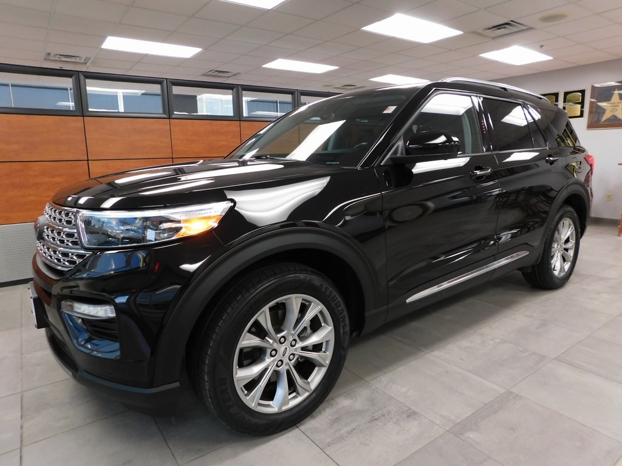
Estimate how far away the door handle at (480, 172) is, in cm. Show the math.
Endpoints: (470, 172), (492, 172)
Actual size ≈ 13.3 cm
Size in pixels = 492 − 470 = 22 px
Focal length ≈ 410 px
Distance = focal length × actual size / size in pixels = 410 × 13.3 / 22 = 247.9 cm
